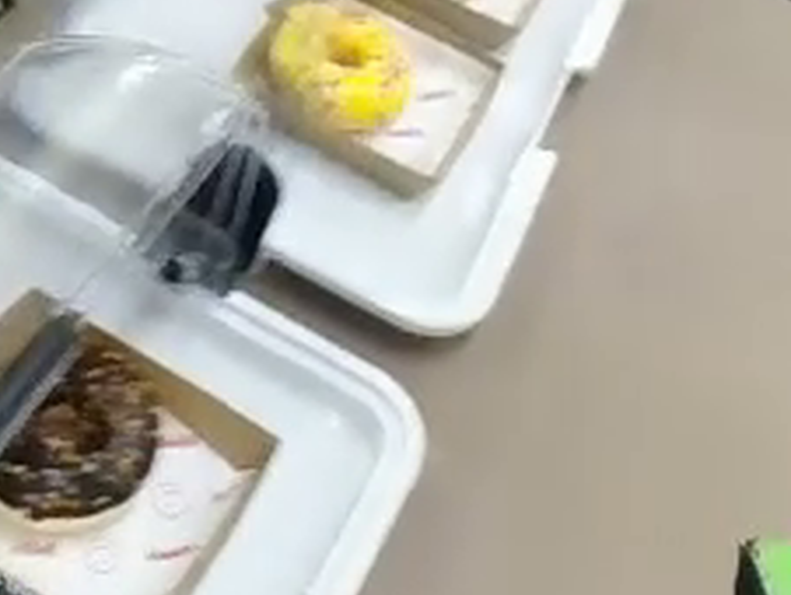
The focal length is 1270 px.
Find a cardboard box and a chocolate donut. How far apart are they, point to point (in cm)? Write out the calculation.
Cardboard box: at (117, 575), depth ~ 55.1 cm
Chocolate donut: at (78, 456), depth ~ 55.8 cm
Difference across the image ~ 5.6 cm
Depth difference = 55.8 - 55.1 = 0.7 cm
Straight-line distance = sqrt(difference across the image**2 + depth difference**2) = sqrt(5.6**2 + 0.7**2) = 5.6 cm
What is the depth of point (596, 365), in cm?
71.9
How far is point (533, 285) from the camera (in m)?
0.744
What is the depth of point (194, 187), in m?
0.624
